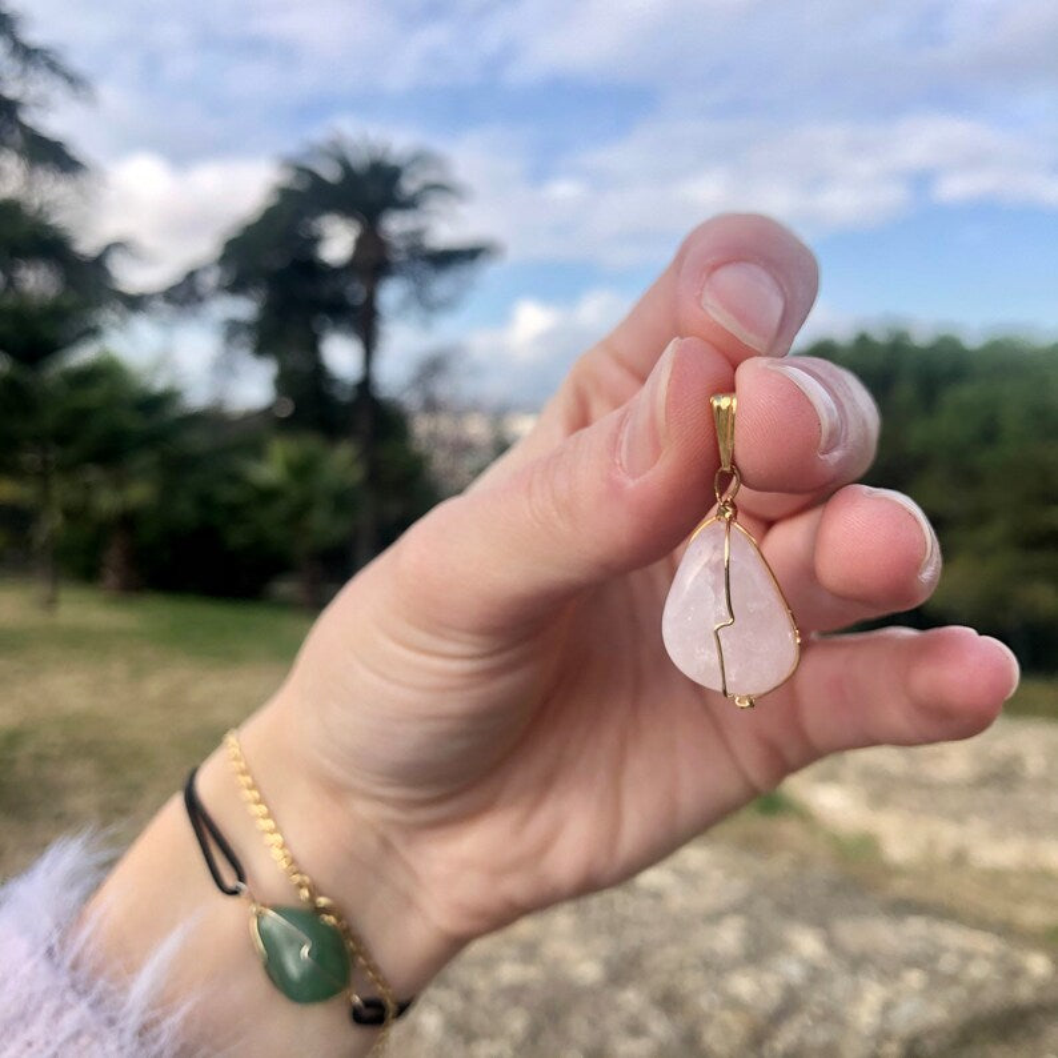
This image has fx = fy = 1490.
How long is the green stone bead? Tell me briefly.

Roughly 19 millimetres.

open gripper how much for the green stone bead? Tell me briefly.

About 13 millimetres, judging by the image.

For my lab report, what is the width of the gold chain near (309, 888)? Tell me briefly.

Maybe 3 millimetres.

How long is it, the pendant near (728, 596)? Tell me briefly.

around 41 millimetres

